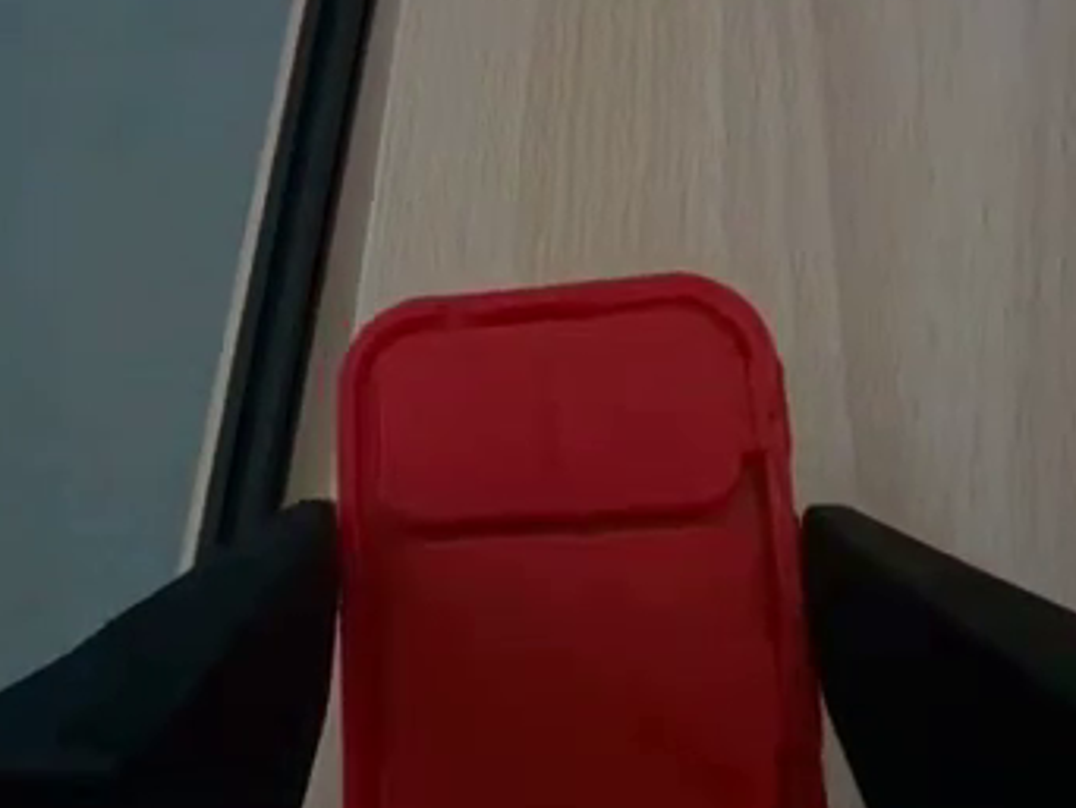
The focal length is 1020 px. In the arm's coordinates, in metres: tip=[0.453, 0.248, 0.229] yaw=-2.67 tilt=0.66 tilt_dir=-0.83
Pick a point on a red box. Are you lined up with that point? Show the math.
Red box: at (577, 598)
Going straight down, the gripper lands at: (576, 551)
Offset right in the image ≈ 0.001 m
Offset up in the image ≈ -0.005 m
Image right, in the arm's axes = (cos(yaw), sin(yaw)) = (cos(-2.67), sin(-2.67)) = (-0.891, -0.454)
Image up, in the arm's axes = (-sin(yaw), cos(yaw)) = (0.454, -0.891)
Move = offset right × image right + offset up × image up = 0.001 × (-0.891, -0.454) + (-0.005) × (0.454, -0.891) = (-0.003, 0.004) m
New position = tip + move = (0.453, 0.248) + (-0.003, 0.004) = (0.450, 0.252) m
Length of the move = √((-0.003)² + 0.004²) = 0.005 m
Lined up (within 0.02 m)? 0.005 < 0.02, so yes
